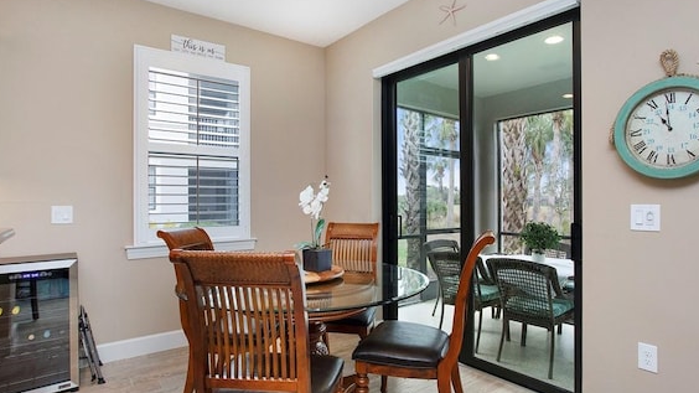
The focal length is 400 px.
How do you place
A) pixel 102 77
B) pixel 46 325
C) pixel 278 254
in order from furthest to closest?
pixel 102 77
pixel 46 325
pixel 278 254

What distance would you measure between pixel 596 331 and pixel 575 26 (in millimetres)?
1699

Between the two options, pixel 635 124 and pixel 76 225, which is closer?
pixel 635 124

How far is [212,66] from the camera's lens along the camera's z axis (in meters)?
3.60

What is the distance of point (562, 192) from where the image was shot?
2386 millimetres

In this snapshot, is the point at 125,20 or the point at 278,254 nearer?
the point at 278,254

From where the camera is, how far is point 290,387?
1397 mm

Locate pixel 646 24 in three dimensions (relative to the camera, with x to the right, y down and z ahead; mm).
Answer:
(1434, -831, 1876)

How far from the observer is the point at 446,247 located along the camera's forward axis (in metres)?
3.13

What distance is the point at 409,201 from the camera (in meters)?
3.54

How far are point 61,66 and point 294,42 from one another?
6.45ft

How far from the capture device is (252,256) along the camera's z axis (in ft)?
4.26

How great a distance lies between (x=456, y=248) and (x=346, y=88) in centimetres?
195

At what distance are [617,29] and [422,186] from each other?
178cm

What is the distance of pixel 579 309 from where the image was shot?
2.21 meters

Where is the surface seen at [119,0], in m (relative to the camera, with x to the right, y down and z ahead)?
(-1.78, -1.52, 3.23)

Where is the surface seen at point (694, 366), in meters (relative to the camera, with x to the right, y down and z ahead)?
(1.55, 0.76, 1.70)

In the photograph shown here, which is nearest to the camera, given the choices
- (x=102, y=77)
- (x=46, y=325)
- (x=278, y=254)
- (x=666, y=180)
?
(x=278, y=254)

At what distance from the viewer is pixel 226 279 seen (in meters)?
1.36

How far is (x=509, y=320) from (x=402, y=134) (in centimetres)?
179

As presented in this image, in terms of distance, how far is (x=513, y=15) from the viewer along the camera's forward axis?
2469 millimetres

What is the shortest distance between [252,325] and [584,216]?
1809 mm
